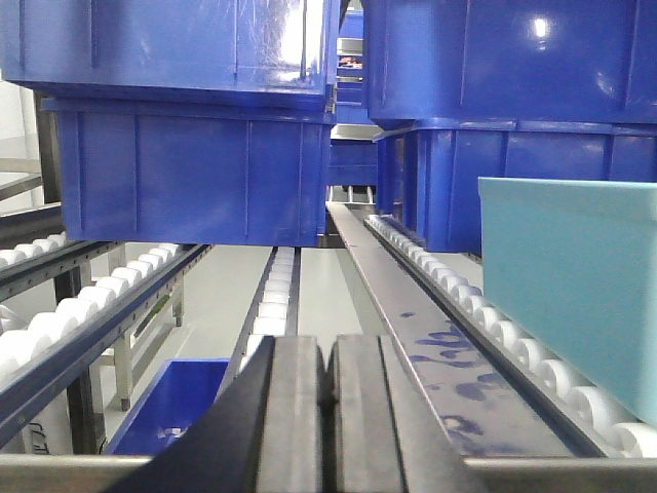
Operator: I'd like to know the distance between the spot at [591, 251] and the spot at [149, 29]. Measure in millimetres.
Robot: About 448 mm.
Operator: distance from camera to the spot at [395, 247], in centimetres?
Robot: It's about 76.2 cm away.
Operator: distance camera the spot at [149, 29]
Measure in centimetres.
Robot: Approximately 51.5 cm.
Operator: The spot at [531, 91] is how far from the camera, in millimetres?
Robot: I'd estimate 649 mm.
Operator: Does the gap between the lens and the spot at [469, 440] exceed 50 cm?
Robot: Nope
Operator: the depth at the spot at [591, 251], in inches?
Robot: Around 10.8 in.
